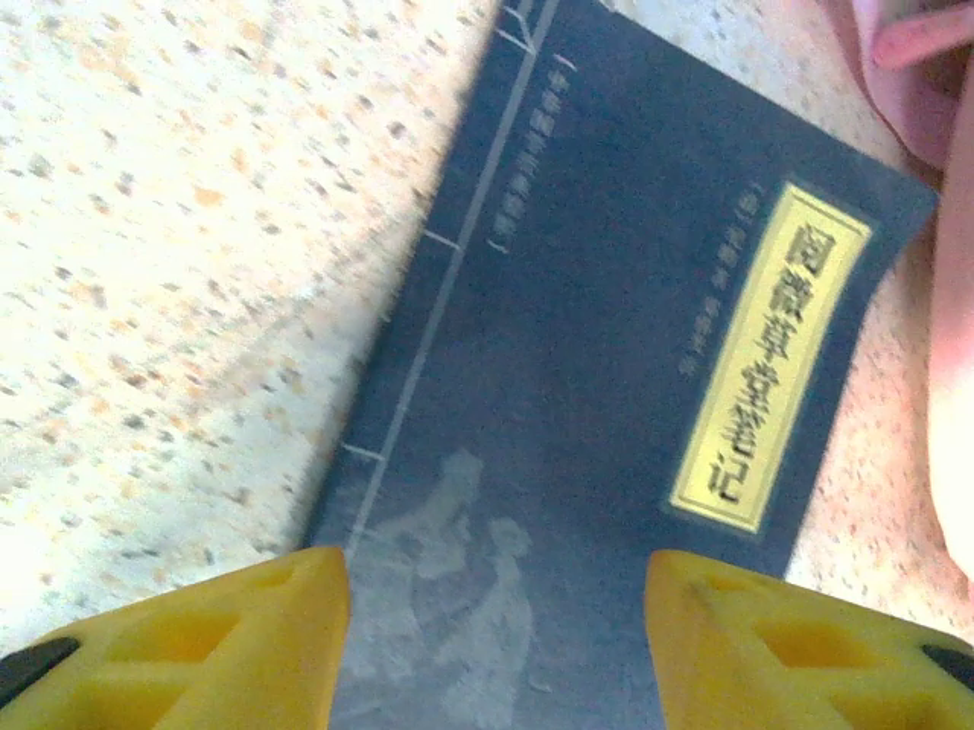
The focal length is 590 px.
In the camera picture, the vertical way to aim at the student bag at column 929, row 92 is up.
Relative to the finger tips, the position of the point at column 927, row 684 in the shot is lower.
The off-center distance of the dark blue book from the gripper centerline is 2.8 centimeters to the right.
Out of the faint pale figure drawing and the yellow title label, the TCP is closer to the faint pale figure drawing.
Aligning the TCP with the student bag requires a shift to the right.
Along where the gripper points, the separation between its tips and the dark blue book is 6.4 centimeters.
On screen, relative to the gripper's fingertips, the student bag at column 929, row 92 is higher.
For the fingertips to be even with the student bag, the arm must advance 15.0 centimeters.
